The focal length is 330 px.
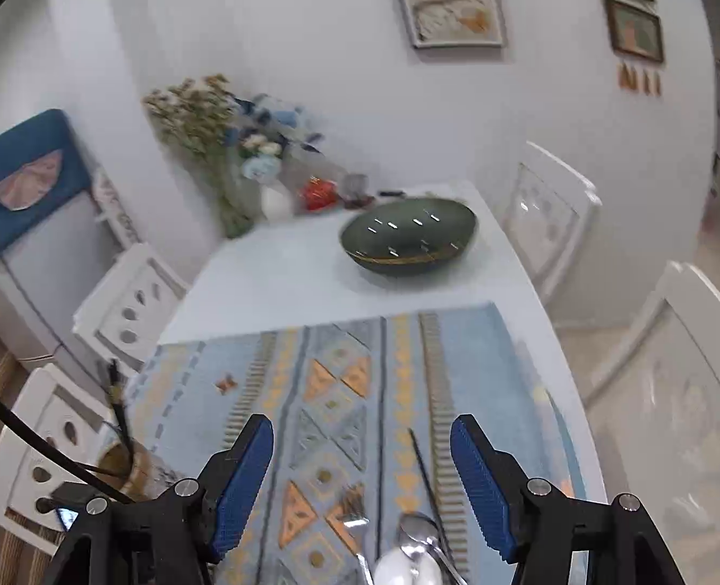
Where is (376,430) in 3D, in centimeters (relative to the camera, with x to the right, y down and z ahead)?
(2.0, 16.6, 37.5)

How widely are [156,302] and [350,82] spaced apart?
2.641ft

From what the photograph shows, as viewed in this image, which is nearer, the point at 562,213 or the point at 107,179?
the point at 562,213

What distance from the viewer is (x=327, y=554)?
10.28 inches

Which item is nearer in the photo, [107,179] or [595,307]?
[107,179]

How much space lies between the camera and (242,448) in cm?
8.2

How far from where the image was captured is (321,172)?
974 mm

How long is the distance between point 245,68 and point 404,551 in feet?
3.641

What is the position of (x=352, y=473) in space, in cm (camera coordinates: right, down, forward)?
(-0.8, 20.4, 33.5)

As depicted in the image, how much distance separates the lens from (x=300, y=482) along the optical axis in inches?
13.29

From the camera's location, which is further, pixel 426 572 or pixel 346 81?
pixel 346 81

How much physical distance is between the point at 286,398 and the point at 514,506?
0.427 metres

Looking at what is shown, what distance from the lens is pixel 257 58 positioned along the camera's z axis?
745 millimetres

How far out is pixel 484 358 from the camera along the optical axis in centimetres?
43.0

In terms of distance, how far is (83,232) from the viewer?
0.919 metres

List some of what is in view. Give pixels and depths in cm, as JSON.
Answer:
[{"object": "fork", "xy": [352, 509], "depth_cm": 29.9}, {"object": "tabletop", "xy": [274, 278], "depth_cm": 73.2}]

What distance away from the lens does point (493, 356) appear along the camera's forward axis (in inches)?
16.84

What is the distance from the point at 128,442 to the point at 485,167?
106.2cm
